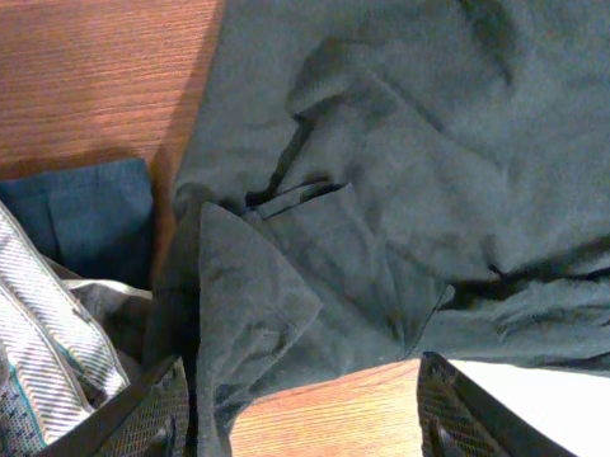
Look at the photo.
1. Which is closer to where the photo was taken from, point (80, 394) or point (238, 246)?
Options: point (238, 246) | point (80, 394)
point (80, 394)
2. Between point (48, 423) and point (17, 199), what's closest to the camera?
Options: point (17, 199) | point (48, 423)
point (48, 423)
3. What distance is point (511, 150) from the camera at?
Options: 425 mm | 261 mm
261 mm
